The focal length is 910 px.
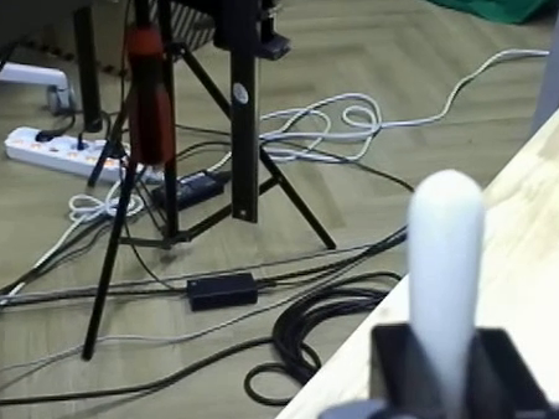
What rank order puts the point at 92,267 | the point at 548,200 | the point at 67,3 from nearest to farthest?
1. the point at 67,3
2. the point at 548,200
3. the point at 92,267

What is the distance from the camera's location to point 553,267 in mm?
528

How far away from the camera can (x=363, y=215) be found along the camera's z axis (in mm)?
1814

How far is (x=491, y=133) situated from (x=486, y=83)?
25.5 centimetres

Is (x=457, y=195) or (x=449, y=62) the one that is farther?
(x=449, y=62)

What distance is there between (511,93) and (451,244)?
224.2cm

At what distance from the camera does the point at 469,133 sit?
212.5cm

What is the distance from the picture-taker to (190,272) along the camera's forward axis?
161.7cm

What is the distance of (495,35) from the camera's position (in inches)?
102.43

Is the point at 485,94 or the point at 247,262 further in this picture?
the point at 485,94

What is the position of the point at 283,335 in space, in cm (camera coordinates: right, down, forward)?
(0.6, 20.7, 147.7)

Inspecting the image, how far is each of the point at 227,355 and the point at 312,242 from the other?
1.168 ft

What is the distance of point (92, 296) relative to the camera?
1537 mm

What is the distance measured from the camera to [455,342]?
15.8 centimetres

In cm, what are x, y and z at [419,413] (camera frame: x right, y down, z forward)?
(2.0, 2.9, 12.8)

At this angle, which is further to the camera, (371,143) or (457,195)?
(371,143)

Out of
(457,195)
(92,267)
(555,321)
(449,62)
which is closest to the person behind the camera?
(457,195)

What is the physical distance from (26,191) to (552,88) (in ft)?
3.602

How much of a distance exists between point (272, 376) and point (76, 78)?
1022mm

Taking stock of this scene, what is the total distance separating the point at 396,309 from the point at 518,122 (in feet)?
5.888

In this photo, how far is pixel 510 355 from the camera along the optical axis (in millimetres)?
153

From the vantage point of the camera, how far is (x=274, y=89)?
2257 mm

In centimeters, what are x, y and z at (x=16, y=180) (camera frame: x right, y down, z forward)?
(-52.9, -5.7, 184.3)
